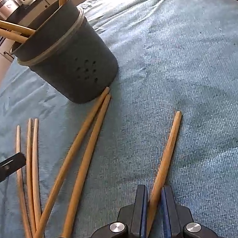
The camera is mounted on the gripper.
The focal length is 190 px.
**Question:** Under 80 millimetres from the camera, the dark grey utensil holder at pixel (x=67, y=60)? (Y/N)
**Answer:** N

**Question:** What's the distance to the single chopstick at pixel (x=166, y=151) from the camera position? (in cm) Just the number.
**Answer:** 12.9

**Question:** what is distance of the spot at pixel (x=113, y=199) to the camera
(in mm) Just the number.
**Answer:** 137

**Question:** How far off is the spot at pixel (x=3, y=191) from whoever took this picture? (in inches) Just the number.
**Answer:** 9.3

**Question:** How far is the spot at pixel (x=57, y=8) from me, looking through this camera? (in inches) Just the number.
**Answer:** 6.8

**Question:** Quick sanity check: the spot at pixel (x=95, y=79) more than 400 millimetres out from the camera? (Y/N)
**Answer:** N

